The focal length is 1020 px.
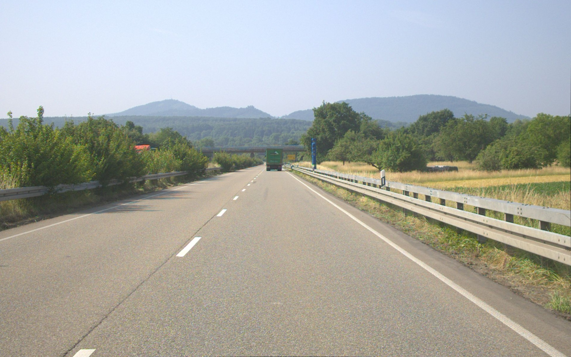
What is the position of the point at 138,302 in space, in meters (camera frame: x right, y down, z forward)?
(-1.57, 1.37, 11.02)

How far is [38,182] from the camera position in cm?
2935

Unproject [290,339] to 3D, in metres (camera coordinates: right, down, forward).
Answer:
(0.06, 1.42, 8.86)

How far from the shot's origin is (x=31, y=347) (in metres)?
8.40

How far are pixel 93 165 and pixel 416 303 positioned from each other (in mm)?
24080

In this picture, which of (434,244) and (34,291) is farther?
(434,244)

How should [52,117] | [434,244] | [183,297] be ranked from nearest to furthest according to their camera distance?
[183,297] < [434,244] < [52,117]

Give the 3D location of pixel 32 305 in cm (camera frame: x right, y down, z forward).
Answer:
(-266, 137, 1079)

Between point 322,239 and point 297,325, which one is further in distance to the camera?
point 322,239

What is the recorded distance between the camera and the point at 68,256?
16.1 meters

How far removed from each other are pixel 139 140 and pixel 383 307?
4060 centimetres

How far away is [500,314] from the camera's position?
10.4m

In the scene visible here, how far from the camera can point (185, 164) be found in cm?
7060

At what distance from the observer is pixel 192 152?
79.4 m

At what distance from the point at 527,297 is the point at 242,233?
9.88m

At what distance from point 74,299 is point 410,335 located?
4040 millimetres

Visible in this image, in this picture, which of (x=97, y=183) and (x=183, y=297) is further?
(x=97, y=183)

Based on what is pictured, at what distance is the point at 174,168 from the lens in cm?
6955

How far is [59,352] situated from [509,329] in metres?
4.13

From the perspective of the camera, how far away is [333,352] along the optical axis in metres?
8.32

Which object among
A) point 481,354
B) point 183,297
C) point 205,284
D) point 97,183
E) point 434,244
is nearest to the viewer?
point 481,354

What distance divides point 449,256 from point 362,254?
149 centimetres

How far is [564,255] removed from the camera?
37.6ft
